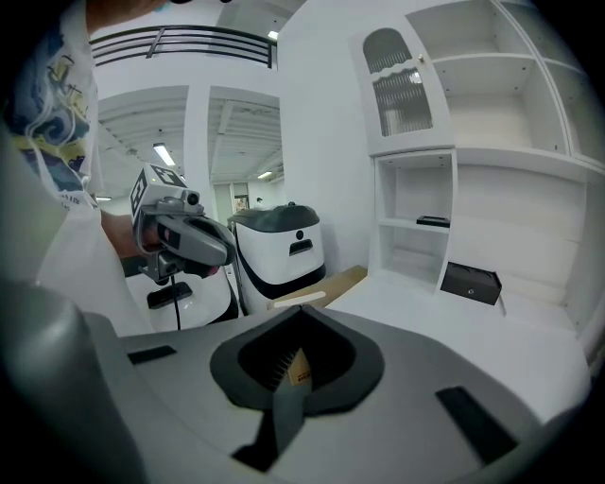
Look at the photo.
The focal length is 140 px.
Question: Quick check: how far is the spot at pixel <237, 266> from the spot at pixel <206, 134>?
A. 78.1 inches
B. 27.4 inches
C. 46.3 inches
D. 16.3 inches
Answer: C

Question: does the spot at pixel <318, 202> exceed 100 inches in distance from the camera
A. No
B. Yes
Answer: A

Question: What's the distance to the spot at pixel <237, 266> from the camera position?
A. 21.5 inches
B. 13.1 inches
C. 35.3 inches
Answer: C

